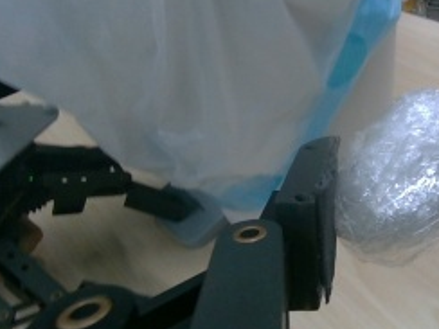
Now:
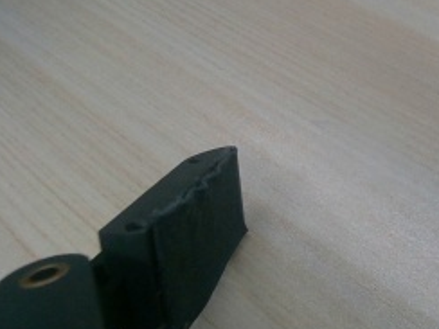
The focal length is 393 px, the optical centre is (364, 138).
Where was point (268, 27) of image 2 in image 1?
out of view
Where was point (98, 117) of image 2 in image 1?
out of view
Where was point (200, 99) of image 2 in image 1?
out of view
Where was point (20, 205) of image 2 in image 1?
out of view
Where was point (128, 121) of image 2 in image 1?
out of view
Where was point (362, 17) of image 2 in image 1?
out of view
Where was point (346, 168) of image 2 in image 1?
out of view
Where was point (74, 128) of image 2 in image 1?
out of view
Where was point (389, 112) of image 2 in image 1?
out of view
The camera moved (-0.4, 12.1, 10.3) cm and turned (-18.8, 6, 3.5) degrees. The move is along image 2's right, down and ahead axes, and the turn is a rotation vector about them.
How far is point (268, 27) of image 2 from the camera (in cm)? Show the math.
Same point in image 1: out of view, so can't triangulate
Estimated depth ≈ 13.9 cm
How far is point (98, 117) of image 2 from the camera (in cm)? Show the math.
Same point in image 1: out of view, so can't triangulate
Estimated depth ≈ 12.1 cm
